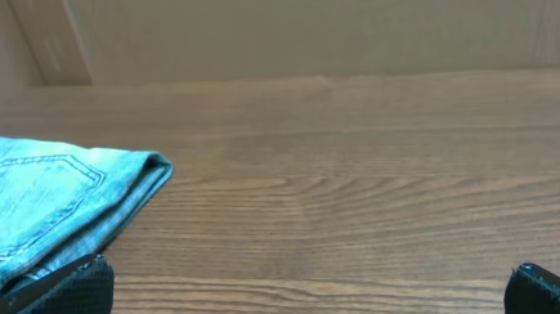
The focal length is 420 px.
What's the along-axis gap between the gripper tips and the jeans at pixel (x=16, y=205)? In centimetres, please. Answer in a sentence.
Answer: The jeans at pixel (x=16, y=205) lies ahead of the gripper tips, along the gripper axis, by 22.1 centimetres.
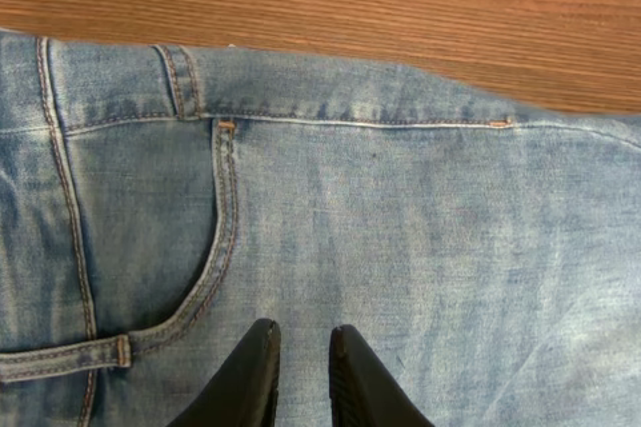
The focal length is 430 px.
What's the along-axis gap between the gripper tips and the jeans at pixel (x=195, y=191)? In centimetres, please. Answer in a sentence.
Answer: The jeans at pixel (x=195, y=191) lies ahead of the gripper tips, along the gripper axis, by 13.5 centimetres.
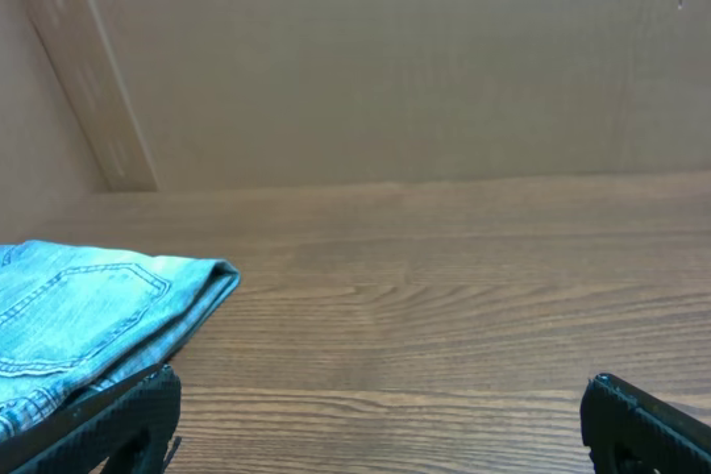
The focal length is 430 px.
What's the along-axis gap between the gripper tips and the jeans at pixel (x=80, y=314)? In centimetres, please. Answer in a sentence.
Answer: The jeans at pixel (x=80, y=314) lies ahead of the gripper tips, along the gripper axis, by 22.1 centimetres.
